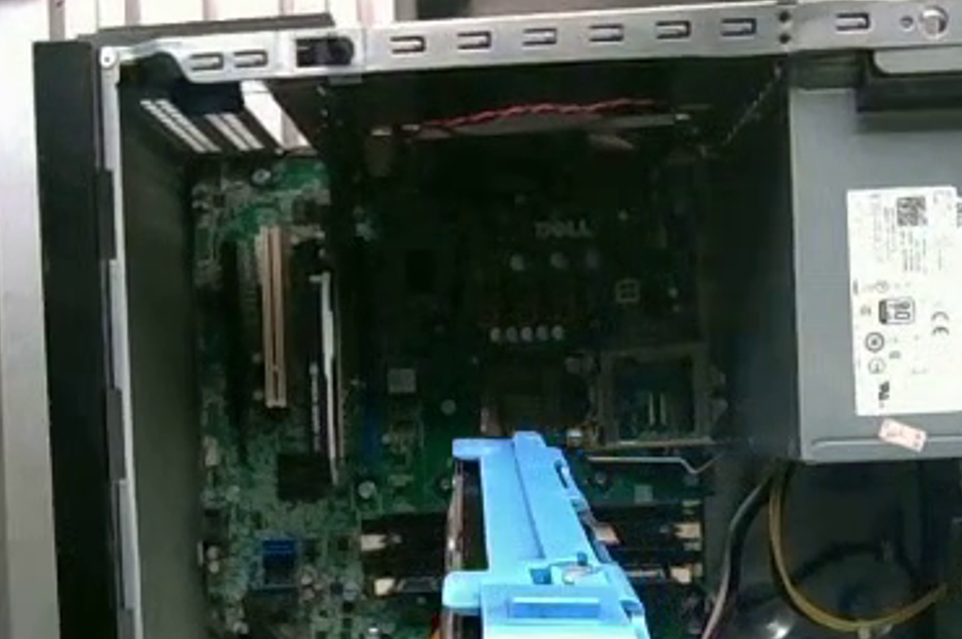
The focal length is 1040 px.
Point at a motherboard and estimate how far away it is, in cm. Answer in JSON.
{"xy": [453, 292], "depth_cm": 50.0}
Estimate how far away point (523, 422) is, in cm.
49.9
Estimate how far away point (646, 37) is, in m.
0.34
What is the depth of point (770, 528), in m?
0.47
